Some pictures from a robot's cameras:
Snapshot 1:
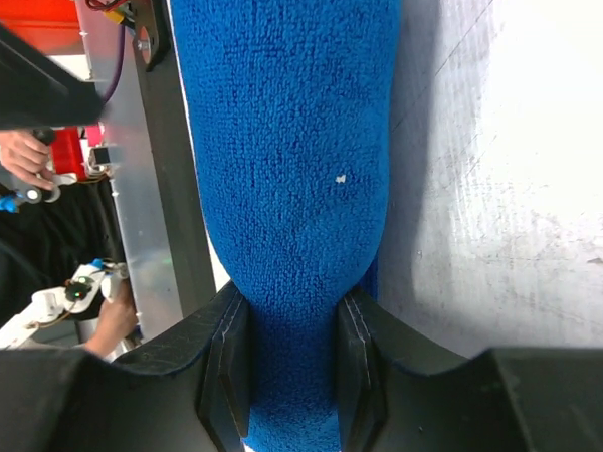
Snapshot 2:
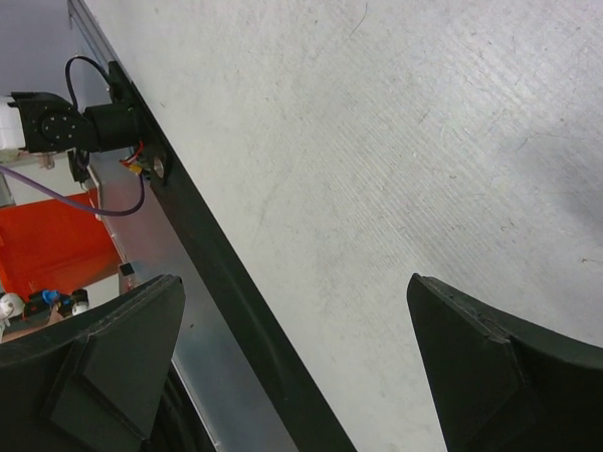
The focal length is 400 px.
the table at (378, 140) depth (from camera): 24 cm.
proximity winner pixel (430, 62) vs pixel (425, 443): Pixel (430, 62).
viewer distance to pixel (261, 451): 60 cm.
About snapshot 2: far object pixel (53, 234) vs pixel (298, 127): Pixel (53, 234).
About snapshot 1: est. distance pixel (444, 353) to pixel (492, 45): 7 cm.
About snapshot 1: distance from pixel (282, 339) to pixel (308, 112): 6 cm.
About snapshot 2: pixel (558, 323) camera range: 19 cm.
